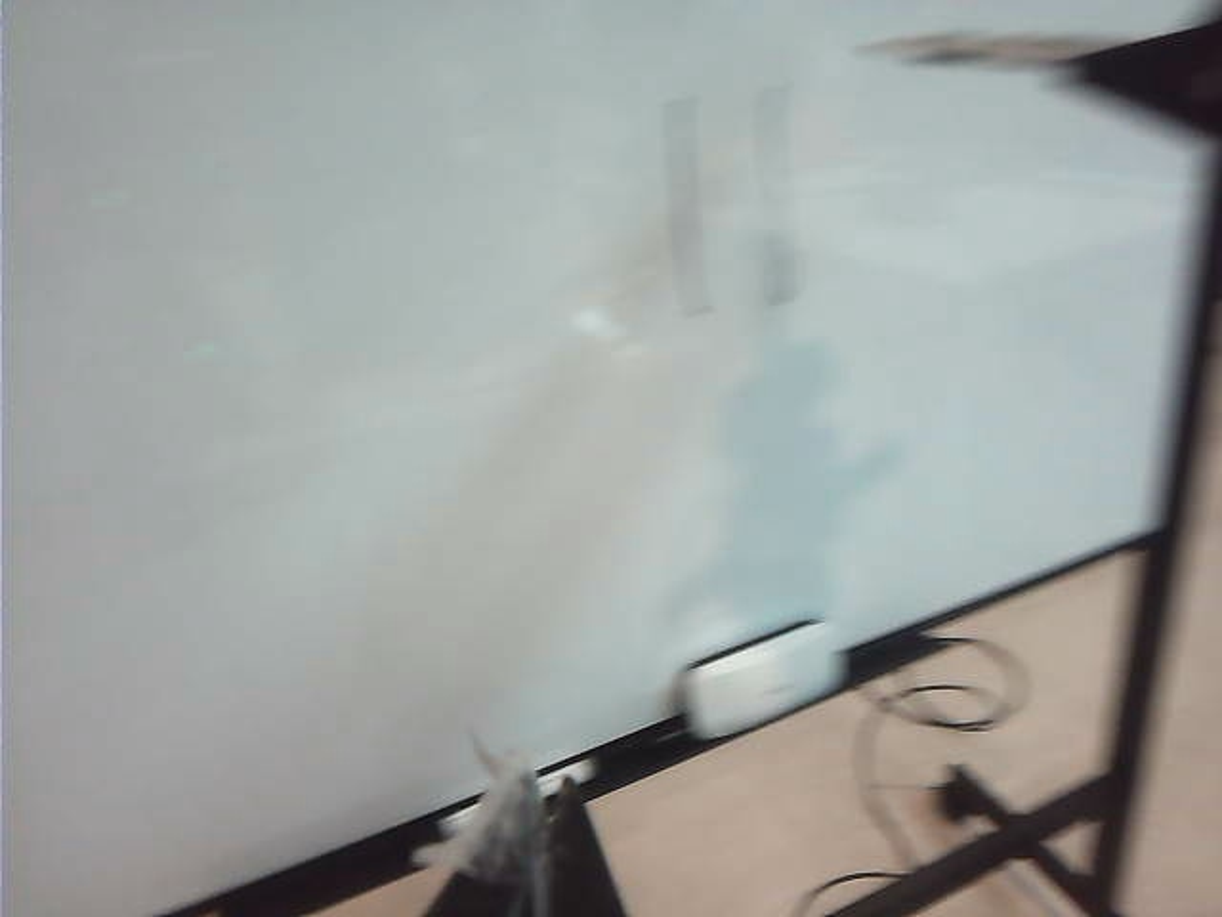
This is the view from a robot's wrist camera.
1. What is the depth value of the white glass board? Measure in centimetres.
About 49.6 cm.
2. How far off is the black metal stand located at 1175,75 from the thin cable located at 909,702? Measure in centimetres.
They're about 143.2 cm apart.
